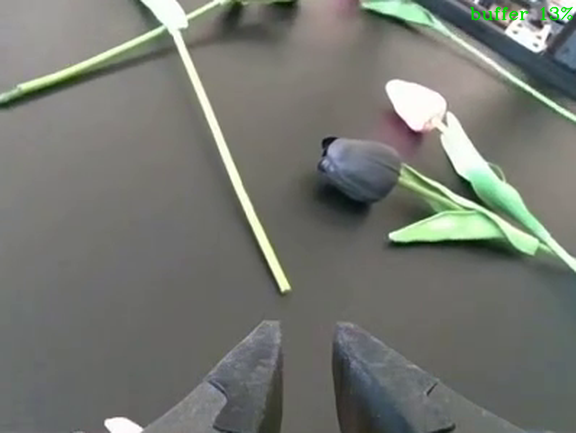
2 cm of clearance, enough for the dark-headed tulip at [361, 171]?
No.
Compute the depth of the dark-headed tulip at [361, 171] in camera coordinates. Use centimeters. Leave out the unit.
25.1
